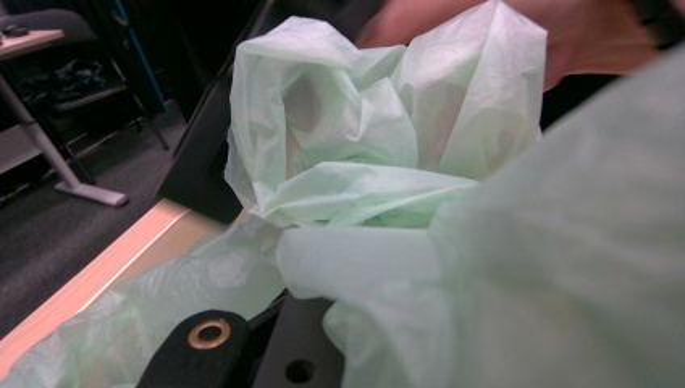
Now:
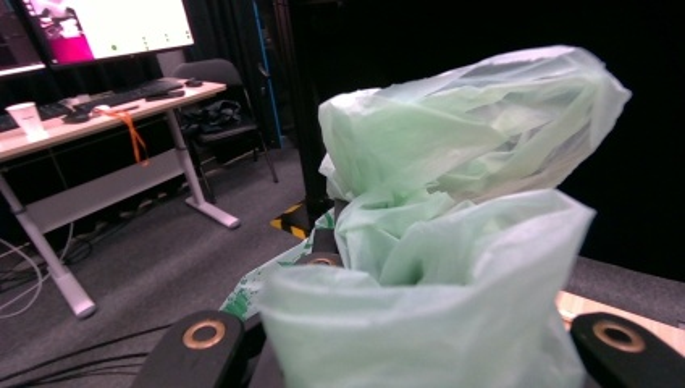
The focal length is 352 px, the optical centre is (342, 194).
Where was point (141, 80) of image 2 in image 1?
out of view
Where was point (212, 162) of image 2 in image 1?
[83, 140]
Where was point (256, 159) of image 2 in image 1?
[139, 129]
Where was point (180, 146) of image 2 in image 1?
[25, 119]
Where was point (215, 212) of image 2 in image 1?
[96, 193]
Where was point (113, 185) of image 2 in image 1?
out of view
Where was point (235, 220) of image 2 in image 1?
[121, 197]
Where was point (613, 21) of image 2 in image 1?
out of view
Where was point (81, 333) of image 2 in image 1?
out of view
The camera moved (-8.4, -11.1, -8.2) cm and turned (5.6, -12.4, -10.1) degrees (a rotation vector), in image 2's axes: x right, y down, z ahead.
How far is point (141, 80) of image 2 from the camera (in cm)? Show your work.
Match in image 1: out of view, so can't triangulate
Depth by eye ≈ 199.7 cm
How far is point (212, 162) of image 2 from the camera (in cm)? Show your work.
Match in image 1: (83, 140)
Lens distortion: small
Without the rotation = (83, 140) rotated by (-5.6, 12.4, 10.1) degrees = (196, 146)
Shift in x = 196 − 212 = -16 px
Pixels from centre = 196 − 342 = -146 px
Depth = (focal length × move right − pixels from centre × move ahead) / shift = (352 × (-8.4) − (-146) × (-8.2)) / (-16) = (-2956.8 − 1197.2) / (-16) = -4154 / (-16) = 259.6 cm
